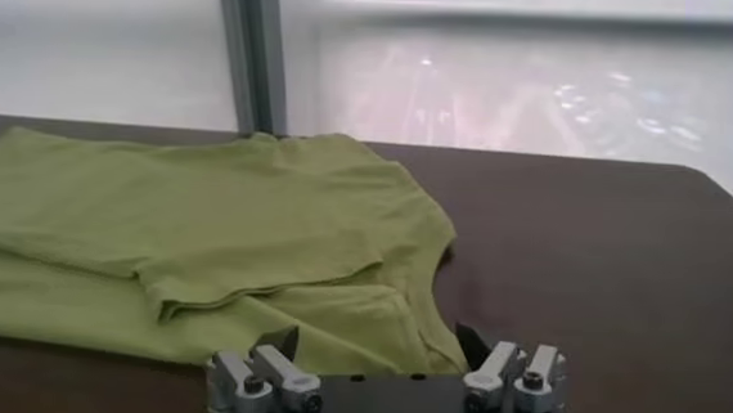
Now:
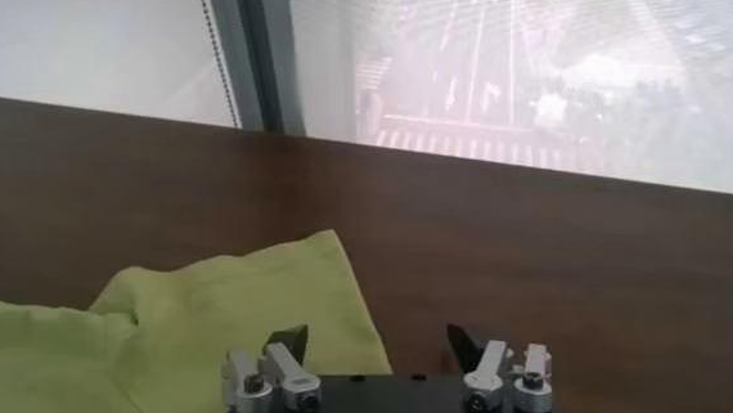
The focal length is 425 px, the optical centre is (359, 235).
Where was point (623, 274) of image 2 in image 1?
[481, 181]
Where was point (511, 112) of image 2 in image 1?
[429, 133]
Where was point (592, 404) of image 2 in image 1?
[457, 220]
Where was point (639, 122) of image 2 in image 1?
[509, 136]
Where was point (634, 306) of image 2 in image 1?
[485, 191]
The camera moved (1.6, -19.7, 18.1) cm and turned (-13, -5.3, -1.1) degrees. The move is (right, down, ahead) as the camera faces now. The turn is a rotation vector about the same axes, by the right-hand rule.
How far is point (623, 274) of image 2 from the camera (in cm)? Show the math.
Same point in image 1: (481, 181)
Lens distortion: small
With the camera's turn undone = (481, 181) rotated by (13, 5.3, 1.1) degrees = (536, 78)
Shift in y = 78 - 274 = -196 px
Pixels from centre = 78 - 235 = -157 px
Depth = (focal length * move down - pixels from centre * move ahead) / shift = (425 * (-19.7) - (-157) * 18.1) / (-196) = (-8372.5 - (-2841.7)) / (-196) = -5530.8 / (-196) = 28.2 cm
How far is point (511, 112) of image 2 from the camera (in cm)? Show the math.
Same point in image 1: (429, 133)
Lens distortion: small
With the camera's turn undone = (429, 133) rotated by (13, 5.3, 1.1) degrees = (481, 22)
Shift in y = 22 - 112 = -90 px
Pixels from centre = 22 - 235 = -213 px
Depth = (focal length * move down - pixels from centre * move ahead) / shift = (425 * (-19.7) - (-213) * 18.1) / (-90) = (-8372.5 - (-3855.3)) / (-90) = -4517.2 / (-90) = 50.2 cm
